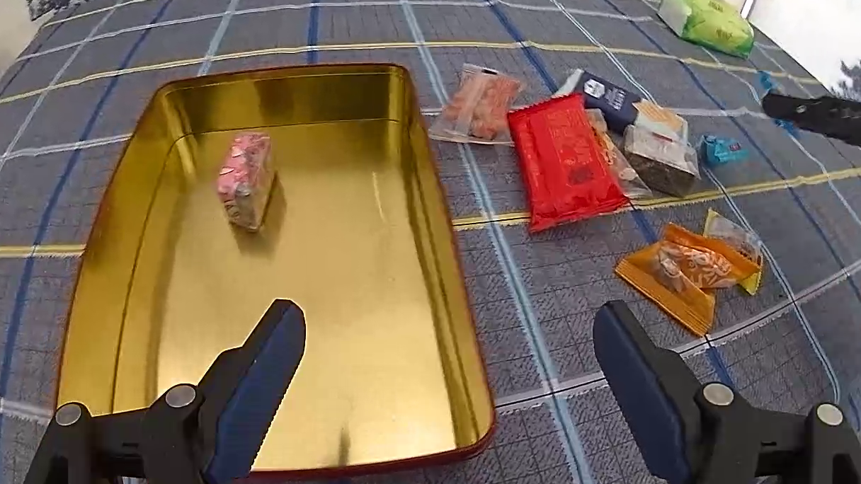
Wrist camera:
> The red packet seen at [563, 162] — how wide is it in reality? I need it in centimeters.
About 5.8 centimeters, judging by the image.
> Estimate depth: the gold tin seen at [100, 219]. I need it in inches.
6.7 inches or so.
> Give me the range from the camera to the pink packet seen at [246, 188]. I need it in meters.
I'd estimate 0.216 meters.
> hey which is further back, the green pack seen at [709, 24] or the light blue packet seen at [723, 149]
It's the green pack.
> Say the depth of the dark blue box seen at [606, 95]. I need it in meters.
Approximately 0.356 meters.
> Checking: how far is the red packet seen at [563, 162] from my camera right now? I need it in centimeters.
The depth is 27.5 centimeters.
